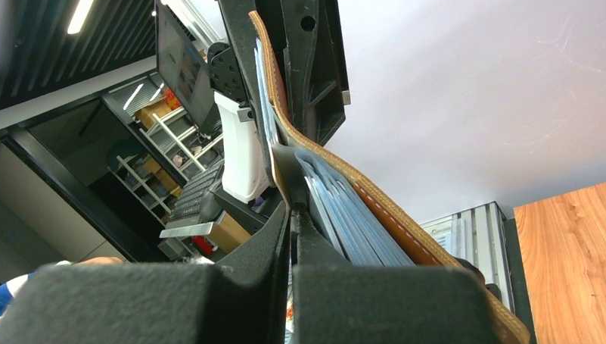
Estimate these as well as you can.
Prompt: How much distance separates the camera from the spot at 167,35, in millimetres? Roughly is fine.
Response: 605

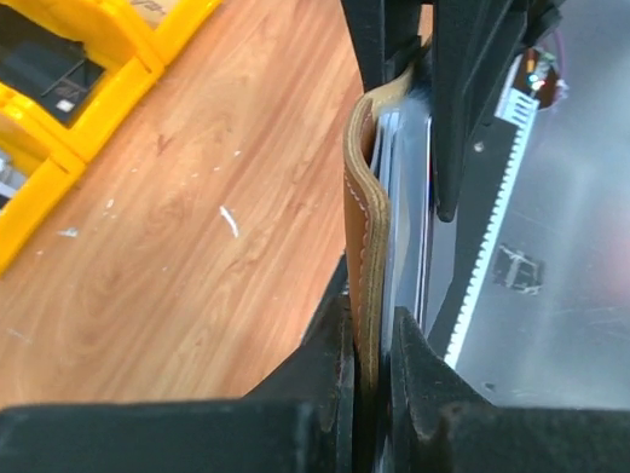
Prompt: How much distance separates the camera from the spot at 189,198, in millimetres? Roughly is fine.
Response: 510

